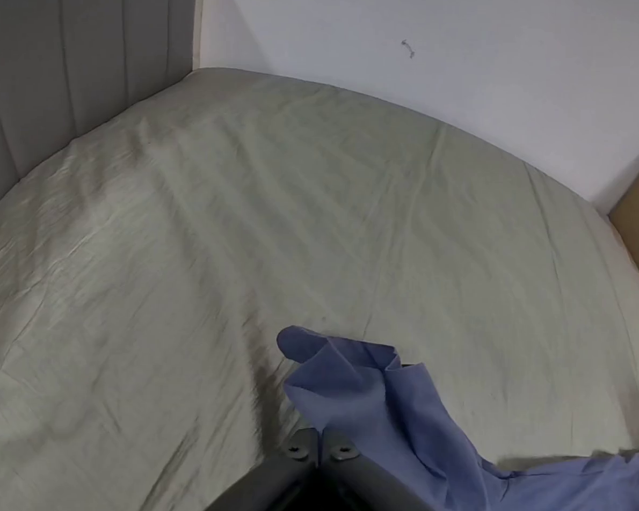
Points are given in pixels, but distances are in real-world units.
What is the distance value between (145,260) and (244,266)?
97 mm

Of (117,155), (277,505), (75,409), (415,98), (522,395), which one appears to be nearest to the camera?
(277,505)

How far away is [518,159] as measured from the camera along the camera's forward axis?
77.0cm

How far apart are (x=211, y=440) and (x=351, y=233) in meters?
0.250

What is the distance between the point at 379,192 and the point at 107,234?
341 mm

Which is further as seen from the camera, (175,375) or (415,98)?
(415,98)

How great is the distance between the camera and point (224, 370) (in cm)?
20.6

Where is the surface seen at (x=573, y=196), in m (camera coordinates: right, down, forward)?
(0.808, -0.222, 0.750)

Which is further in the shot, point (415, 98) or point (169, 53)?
point (415, 98)

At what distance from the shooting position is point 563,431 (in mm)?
214

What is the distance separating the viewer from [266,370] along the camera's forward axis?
0.213 meters

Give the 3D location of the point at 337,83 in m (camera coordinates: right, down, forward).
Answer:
(0.050, -0.500, 0.800)

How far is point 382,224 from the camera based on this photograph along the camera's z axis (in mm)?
366

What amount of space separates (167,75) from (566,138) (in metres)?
1.145

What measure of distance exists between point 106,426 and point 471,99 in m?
1.002

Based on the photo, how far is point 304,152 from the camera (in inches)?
17.81

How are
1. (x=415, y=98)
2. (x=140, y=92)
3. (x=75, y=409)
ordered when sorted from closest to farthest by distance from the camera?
(x=75, y=409) < (x=140, y=92) < (x=415, y=98)

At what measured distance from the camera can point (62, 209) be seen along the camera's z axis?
0.286m

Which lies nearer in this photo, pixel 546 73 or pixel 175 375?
pixel 175 375

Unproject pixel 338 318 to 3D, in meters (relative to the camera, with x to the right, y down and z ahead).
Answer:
(0.016, 0.054, 0.259)

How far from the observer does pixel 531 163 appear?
2.647ft

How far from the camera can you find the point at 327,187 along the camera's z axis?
0.396 m

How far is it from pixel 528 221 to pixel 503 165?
0.265 metres
